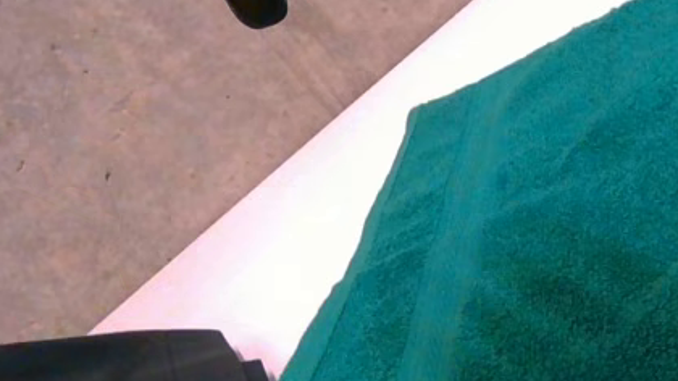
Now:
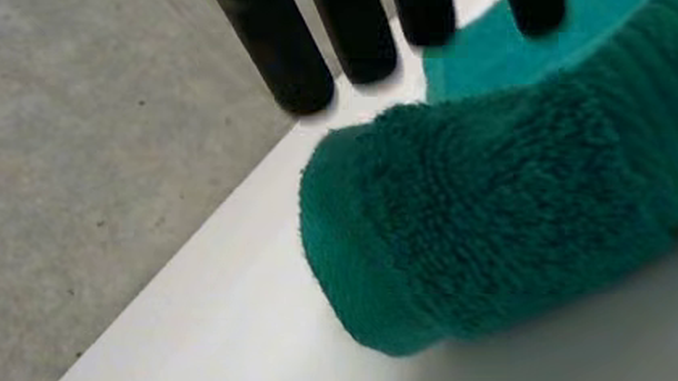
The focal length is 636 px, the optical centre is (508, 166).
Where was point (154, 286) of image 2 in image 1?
[221, 224]
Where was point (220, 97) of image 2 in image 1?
[282, 96]
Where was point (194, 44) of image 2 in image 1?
[269, 57]
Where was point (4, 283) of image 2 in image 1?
[129, 207]
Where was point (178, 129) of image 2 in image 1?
[250, 117]
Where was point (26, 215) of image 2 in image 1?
[147, 165]
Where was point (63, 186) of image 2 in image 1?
[171, 148]
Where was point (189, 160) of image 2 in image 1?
[255, 139]
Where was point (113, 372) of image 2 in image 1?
[191, 280]
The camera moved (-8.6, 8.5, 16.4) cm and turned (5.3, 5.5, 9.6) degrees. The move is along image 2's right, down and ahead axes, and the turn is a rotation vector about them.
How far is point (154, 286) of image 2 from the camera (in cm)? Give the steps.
In image 1: (221, 224)
Lens distortion: small
Corrected for the turn = (221, 224) rotated by (-5.3, -5.5, -9.6) degrees = (159, 344)
Disparity in y = 344 - 286 = 58 px
Pixels from centre = 344 - 166 = 178 px
Depth = (focal length * move down - pixels from centre * move ahead) / disparity = (636 * 8.5 - 178 * 16.4) / 58 = (5406 - 2919.2) / 58 = 2486.8 / 58 = 42.9 cm
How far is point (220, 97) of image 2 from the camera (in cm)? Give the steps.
In image 1: (282, 96)
Lens distortion: small
Corrected for the turn = (282, 96) rotated by (-5.3, -5.5, -9.6) degrees = (208, 199)
Disparity in y = 199 - 97 = 102 px
Pixels from centre = 199 - 166 = 33 px
Depth = (focal length * move down - pixels from centre * move ahead) / disparity = (636 * 8.5 - 33 * 16.4) / 102 = (5406 - 541.2) / 102 = 4864.8 / 102 = 47.7 cm
